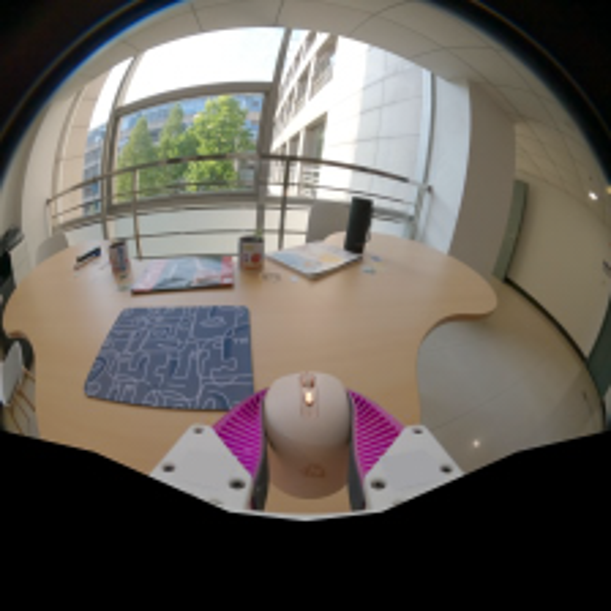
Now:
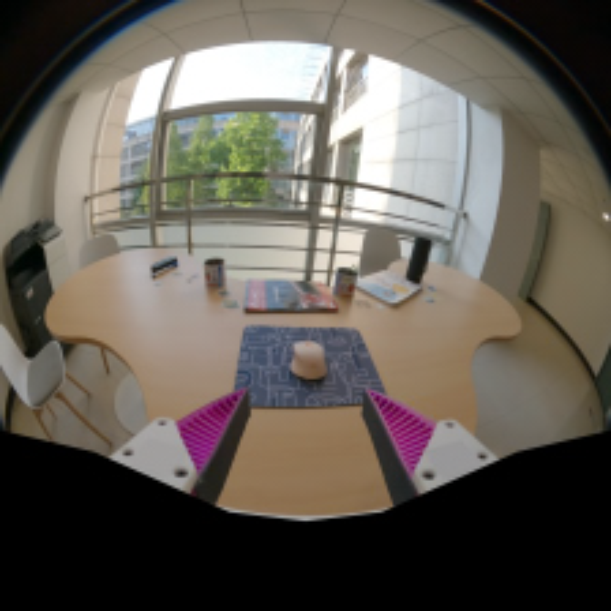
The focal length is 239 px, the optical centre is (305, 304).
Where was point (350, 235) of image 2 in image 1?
[299, 214]
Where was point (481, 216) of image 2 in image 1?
[447, 190]
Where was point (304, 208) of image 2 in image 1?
[252, 189]
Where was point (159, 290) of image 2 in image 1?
[75, 279]
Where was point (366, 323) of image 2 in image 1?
[267, 299]
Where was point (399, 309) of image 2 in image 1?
[321, 282]
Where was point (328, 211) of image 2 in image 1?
[275, 189]
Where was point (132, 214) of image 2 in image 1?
[89, 211]
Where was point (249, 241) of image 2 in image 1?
[195, 227]
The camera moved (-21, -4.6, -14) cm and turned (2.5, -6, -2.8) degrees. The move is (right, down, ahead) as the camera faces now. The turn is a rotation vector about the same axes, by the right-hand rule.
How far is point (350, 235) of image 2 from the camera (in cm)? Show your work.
Same point in image 1: (299, 214)
Lens distortion: small
Without the rotation = (299, 214) rotated by (-2.5, 6, 2.8) degrees = (328, 226)
Parallax in x = 328 − 350 = -22 px
Pixels from centre = 328 − 305 = 23 px
Depth = (focal length × move right − pixels from centre × move ahead) / parallax = (239 × (-21) − 23 × (-14)) / (-22) = (-5019 − (-322)) / (-22) = -4697 / (-22) = 213.5 cm
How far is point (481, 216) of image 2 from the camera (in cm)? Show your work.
Same point in image 1: (447, 190)
Lens distortion: too large to triangulate
Depth by eye ≈ 175.6 cm
